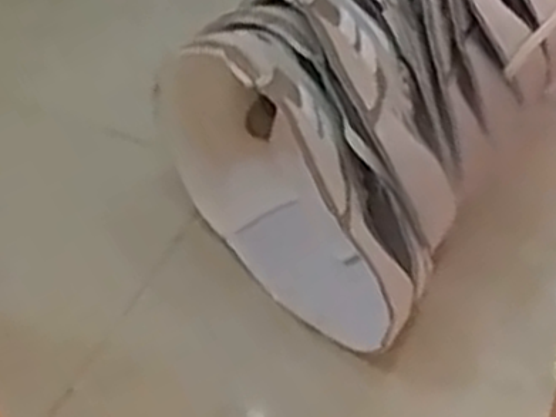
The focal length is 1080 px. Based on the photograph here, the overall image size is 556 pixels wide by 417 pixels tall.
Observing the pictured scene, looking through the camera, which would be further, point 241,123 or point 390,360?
point 241,123

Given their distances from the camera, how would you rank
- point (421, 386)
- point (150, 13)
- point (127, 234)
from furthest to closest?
point (150, 13)
point (127, 234)
point (421, 386)

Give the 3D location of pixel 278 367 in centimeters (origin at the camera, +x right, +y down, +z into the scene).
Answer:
(0.1, 10.5, 71.7)

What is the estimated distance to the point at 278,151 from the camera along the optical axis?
0.825 metres

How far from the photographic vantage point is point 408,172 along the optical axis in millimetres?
703

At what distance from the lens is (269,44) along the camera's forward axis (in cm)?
75.7

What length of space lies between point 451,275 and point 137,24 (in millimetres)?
436

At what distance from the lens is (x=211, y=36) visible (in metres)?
0.779

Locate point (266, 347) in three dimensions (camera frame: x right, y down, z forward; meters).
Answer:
(-0.007, 0.093, 0.728)

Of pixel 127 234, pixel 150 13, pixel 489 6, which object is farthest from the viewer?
pixel 150 13

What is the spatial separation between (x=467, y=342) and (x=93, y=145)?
43.4 cm

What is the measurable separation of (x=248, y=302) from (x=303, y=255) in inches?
2.04

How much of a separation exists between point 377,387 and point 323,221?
133mm

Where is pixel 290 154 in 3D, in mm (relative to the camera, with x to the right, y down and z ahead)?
(10, -41, 821)

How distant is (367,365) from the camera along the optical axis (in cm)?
71.9

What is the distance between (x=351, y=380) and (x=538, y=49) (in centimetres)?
27.6

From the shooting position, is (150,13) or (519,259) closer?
(519,259)

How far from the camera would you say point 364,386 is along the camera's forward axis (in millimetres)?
712

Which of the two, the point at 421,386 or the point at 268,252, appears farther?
the point at 268,252

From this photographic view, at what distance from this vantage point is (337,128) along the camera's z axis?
0.713 metres

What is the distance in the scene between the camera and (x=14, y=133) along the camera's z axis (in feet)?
3.434

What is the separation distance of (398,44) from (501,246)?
0.166 metres

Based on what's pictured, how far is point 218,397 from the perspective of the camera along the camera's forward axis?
2.312ft
